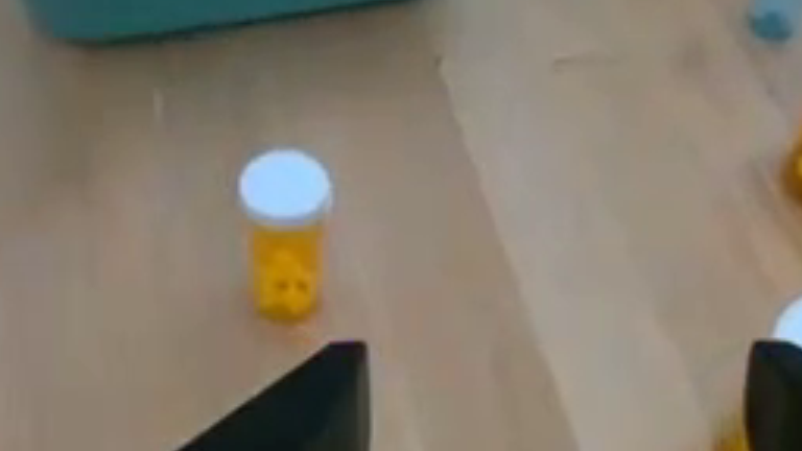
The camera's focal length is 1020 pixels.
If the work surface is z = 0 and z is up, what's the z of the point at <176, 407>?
about 0.000 m
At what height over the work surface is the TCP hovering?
about 0.200 m
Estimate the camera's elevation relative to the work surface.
about 0.295 m
